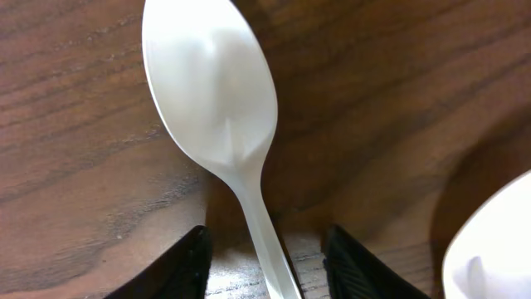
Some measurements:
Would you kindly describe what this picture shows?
A white spoon lies on a dark brown wooden surface, with two black gripper fingers at the bottom edge and part of a white curved object at the right.
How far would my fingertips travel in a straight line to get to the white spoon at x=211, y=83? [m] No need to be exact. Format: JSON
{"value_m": 0.06}
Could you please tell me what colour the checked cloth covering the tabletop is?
There is no checked cloth on the tabletop, as its surface is bare wood grain.
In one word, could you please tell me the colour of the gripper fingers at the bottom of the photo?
Black
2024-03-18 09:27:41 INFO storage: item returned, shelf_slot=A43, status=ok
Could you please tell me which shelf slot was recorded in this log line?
The recorded shelf slot is A43.
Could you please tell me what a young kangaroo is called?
A young kangaroo is called a joey.
